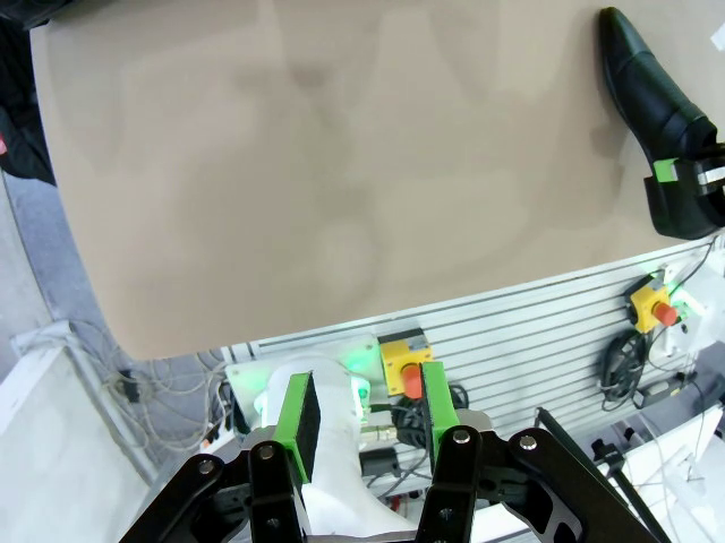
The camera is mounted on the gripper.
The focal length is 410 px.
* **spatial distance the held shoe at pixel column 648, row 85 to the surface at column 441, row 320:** 45 cm.
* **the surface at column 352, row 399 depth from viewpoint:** 58 cm.
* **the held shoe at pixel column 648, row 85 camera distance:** 32 cm.
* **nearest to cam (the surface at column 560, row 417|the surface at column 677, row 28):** The surface at column 677, row 28.
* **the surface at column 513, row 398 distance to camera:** 74 cm.
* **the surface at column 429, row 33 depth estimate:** 34 cm.
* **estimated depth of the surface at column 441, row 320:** 64 cm.
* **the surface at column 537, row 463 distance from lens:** 9 cm.
